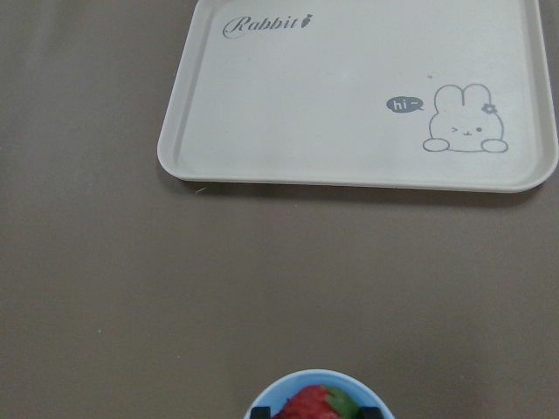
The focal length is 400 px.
What's the camera depth reading for the spot at pixel (506,136) in centimeters? Roughly is fine. Don't use digits.
thirty centimetres

Is the spot at pixel (361,285) at a shallower depth than the spot at pixel (66,98)? Yes or no?
yes

What depth does the camera see the spot at pixel (197,102) at in centimeters? Roughly is fine. Don't use digits.
thirty-seven centimetres

What's the z-distance of the spot at pixel (401,226) from the camera in centimeters? Roughly is fine. Don't use digits.
twenty-nine centimetres

From the camera, how far is the spot at pixel (268,258) in centimeters? Roughly is fine. Don't use digits.
thirty centimetres

how far the spot at pixel (268,258) from the spot at pixel (506,136)
Answer in centimeters. Roughly is fine. Don't use digits.
twenty centimetres

Looking at this photo, what's the depth of the spot at pixel (10,271) in centimeters? Roughly is fine. Don't use digits.
thirty-four centimetres

